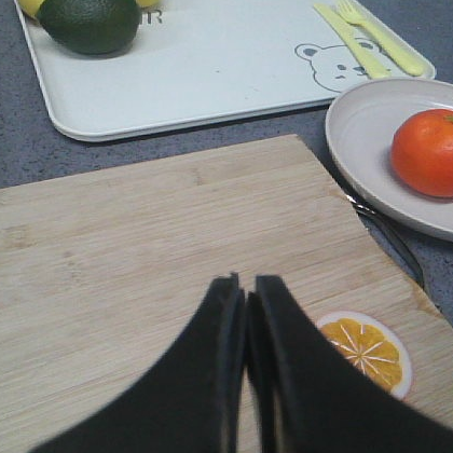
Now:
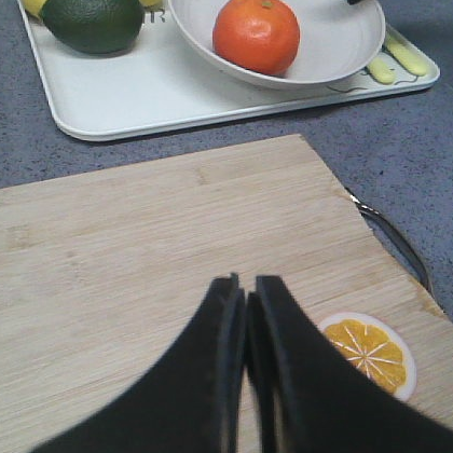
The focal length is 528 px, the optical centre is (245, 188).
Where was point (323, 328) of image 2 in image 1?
[319, 327]
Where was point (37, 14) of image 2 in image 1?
[34, 15]
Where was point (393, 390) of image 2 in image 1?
[389, 389]
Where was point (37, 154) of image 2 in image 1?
[34, 155]
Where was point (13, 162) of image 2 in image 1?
[10, 162]
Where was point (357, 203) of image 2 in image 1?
[353, 203]
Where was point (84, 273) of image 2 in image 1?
[81, 273]
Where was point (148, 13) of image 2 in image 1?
[145, 14]
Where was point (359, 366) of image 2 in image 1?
[356, 365]
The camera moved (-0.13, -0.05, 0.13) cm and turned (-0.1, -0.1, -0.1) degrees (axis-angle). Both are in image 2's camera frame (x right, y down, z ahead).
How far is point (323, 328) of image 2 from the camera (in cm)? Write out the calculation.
Match in image 1: (319, 327)
Lens distortion: small
With the camera's turn undone = (319, 327) rotated by (0.1, 0.1, 0.1) degrees = (320, 326)
Disparity in x = 320 - 323 = -3 px, too small to triangulate
Depth by eye ≈ 29.4 cm
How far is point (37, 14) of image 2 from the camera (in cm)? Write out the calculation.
Match in image 1: (34, 15)
Lens distortion: small
With the camera's turn undone = (34, 15) rotated by (0.1, 0.1, 0.1) degrees = (35, 14)
Disparity in x = 35 - 37 = -2 px, too small to triangulate
Depth by eye ≈ 49.9 cm
